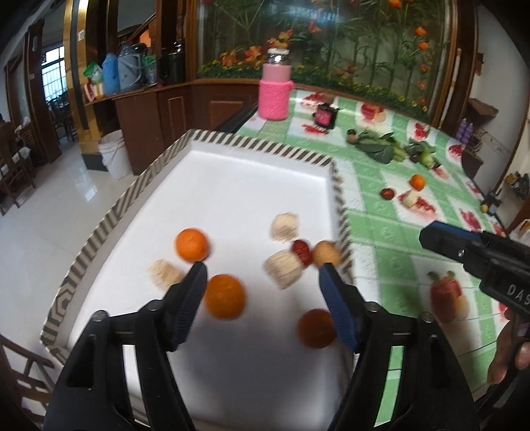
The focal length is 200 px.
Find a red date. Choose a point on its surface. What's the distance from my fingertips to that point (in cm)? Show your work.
Where the fingertips would meet: pixel (262, 270), depth ~ 13.1 cm
Red date: pixel (301, 250), depth ~ 18.1 cm
Ahead = object depth - fingertip depth = 18.1 - 13.1 = 5.0 cm
Right of the fingertips ~ 3.5 cm
Down from the fingertips ~ -0.4 cm
Total distance = sqrt(ahead**2 + right**2 + down**2) = sqrt(5.0**2 + 3.5**2 + (-0.4)**2) = 6.1 cm
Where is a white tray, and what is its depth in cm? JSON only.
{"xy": [231, 185], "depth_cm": 25.6}
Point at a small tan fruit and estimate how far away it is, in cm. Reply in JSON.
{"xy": [326, 253], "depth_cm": 17.3}
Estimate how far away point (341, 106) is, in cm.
54.4
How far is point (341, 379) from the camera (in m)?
0.108
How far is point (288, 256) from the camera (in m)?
0.162
